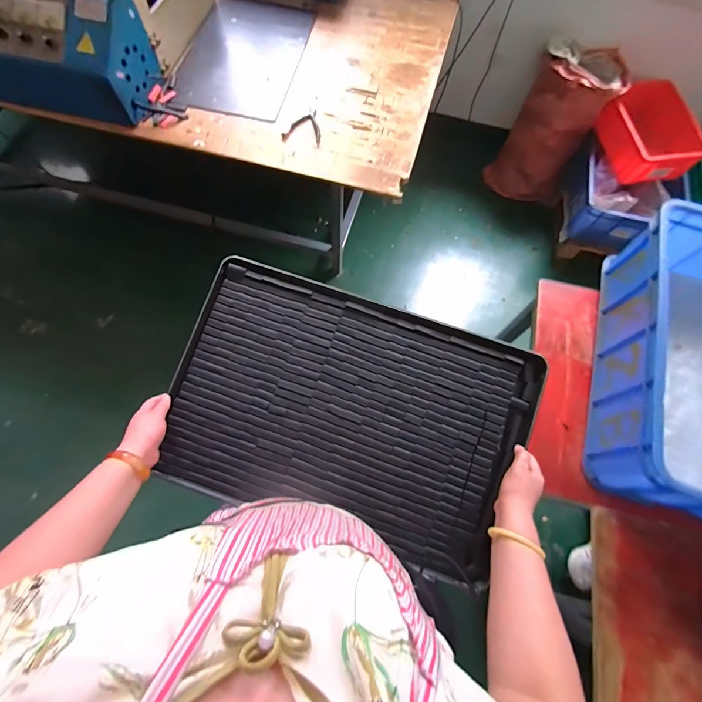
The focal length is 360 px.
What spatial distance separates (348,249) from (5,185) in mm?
1878

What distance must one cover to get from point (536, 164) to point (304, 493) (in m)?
1.84

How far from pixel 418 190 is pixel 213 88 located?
3.426 ft

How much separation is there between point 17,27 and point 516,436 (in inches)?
58.85

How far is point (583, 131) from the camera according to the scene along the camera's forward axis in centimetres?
155.9

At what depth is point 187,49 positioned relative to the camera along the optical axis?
3.794ft

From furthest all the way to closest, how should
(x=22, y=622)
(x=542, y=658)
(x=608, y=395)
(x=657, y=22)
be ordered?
(x=657, y=22), (x=608, y=395), (x=542, y=658), (x=22, y=622)

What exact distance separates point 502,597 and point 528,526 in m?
0.10

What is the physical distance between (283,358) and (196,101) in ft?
3.21

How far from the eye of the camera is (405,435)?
60.2 centimetres

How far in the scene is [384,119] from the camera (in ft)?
3.55

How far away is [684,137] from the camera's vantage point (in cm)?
149.6

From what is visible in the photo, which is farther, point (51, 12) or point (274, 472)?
point (51, 12)

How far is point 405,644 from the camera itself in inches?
9.21

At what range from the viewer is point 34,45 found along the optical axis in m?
0.93

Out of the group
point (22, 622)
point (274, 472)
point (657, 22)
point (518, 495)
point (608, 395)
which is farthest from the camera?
point (657, 22)

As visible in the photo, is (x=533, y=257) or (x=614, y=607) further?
(x=533, y=257)

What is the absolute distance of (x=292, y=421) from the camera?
23.88 inches

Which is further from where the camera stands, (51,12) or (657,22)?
(657,22)

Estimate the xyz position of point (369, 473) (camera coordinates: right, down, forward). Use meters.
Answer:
(0.031, 0.204, 0.601)

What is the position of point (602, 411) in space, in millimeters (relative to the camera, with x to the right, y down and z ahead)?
(530, 127, 759)

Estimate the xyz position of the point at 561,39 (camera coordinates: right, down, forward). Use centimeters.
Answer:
(84.7, -125.3, 144.8)

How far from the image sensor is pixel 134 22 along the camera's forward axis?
0.95 metres
